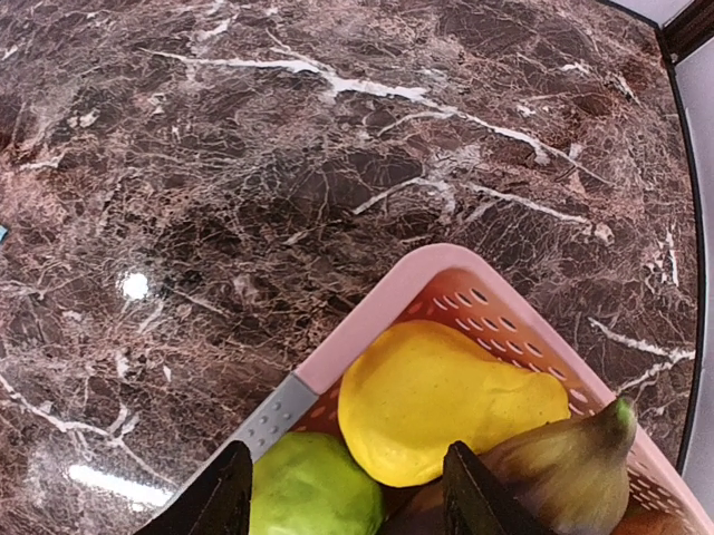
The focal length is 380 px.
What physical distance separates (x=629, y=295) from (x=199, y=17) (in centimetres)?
34.6

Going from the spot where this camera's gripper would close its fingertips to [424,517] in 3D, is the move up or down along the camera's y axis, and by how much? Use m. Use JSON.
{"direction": "down", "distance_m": 0.039}

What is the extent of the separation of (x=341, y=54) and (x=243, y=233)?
126mm

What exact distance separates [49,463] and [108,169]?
202 mm

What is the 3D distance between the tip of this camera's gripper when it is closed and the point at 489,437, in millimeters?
58

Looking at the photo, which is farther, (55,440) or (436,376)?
(55,440)

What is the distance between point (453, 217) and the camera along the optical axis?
0.203 m

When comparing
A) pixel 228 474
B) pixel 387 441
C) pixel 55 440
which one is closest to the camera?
pixel 228 474

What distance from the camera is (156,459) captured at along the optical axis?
0.185 metres

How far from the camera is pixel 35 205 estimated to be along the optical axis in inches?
7.80

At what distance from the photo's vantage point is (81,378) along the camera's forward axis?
0.188 meters

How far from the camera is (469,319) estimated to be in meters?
0.152

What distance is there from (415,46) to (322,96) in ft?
0.235

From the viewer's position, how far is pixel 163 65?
0.210 metres

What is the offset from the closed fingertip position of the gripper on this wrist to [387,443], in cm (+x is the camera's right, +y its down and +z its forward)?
(1.4, 1.1, 3.4)

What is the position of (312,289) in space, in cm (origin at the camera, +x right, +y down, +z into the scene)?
(-1.8, 1.1, 19.7)

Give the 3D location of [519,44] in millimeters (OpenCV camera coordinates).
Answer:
(121, -157, 217)

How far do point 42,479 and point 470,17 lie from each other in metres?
0.442

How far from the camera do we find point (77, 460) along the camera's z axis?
18.2 centimetres

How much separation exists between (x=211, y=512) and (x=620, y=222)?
264 millimetres

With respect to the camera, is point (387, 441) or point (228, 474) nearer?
point (228, 474)

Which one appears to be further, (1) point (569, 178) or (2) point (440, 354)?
(1) point (569, 178)

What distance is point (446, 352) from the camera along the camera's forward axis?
135 millimetres

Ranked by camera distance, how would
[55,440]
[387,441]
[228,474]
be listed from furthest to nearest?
[55,440] > [387,441] > [228,474]

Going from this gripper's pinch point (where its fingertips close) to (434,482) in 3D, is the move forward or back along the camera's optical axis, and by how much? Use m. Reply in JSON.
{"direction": "forward", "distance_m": 0.034}

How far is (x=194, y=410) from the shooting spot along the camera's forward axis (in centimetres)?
18.9

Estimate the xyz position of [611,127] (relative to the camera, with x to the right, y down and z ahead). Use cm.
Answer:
(18.7, -10.0, 21.3)
